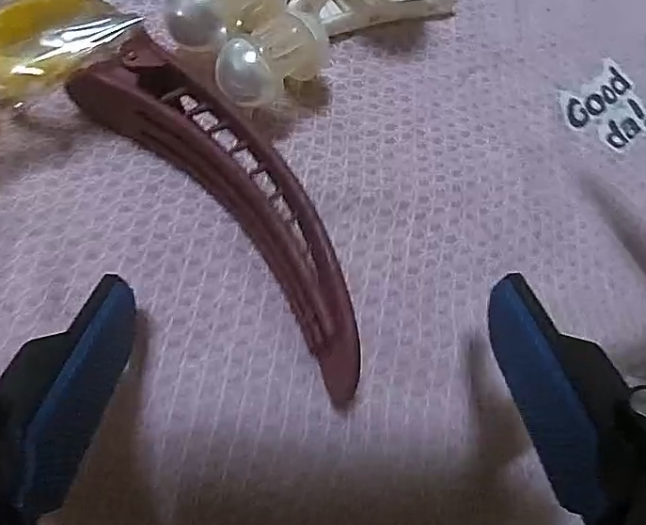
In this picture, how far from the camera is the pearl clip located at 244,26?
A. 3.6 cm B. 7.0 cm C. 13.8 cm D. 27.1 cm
C. 13.8 cm
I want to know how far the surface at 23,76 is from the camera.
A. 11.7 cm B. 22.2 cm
A. 11.7 cm
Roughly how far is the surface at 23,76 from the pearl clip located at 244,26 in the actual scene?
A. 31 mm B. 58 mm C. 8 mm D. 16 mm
B. 58 mm
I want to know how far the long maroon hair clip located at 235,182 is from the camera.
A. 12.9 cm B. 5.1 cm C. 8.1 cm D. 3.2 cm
A. 12.9 cm
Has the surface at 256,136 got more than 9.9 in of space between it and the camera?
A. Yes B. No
B. No
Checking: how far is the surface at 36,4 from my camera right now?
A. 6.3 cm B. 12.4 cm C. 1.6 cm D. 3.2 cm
B. 12.4 cm
